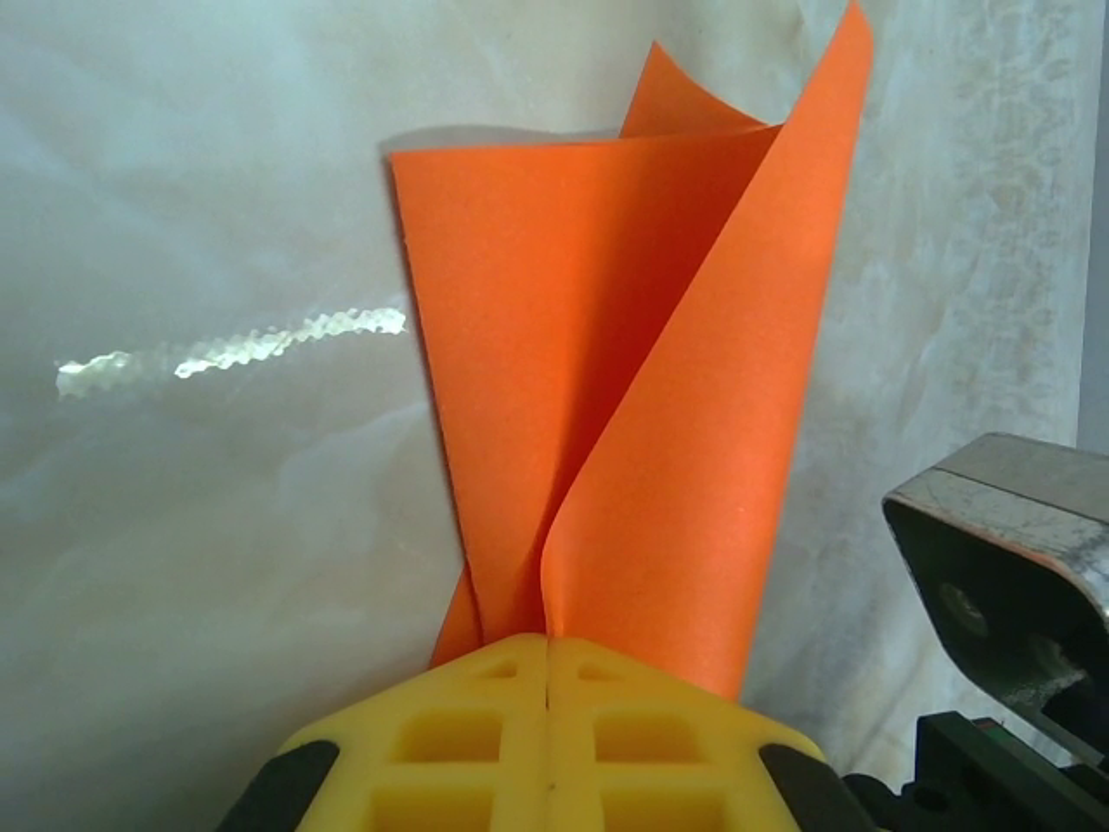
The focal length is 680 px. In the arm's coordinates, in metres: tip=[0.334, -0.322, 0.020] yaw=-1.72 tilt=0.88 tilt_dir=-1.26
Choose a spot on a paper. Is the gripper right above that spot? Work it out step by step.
Paper: at (640, 382)
Spot straight below the gripper: (528, 662)
Gap right in the image: about 0.007 m
Gap up in the image: about 0.040 m
Image right, in the arm's axes = (cos(yaw), sin(yaw)) = (cos(-1.72), sin(-1.72)) = (-0.149, -0.989)
Image up, in the arm's axes = (-sin(yaw), cos(yaw)) = (0.989, -0.149)
Move = gap right * image right + gap up * image up = 0.007 * (-0.149, -0.989) + 0.040 * (0.989, -0.149) = (0.039, -0.013) m
Goal = tip + move = (0.334, -0.322) + (0.039, -0.013) = (0.373, -0.335) m
Distance to move = sqrt(0.039^2 + (-0.013)^2) = 0.041 m
Lined up (within 0.02 m)? 0.041 >= 0.02, so no
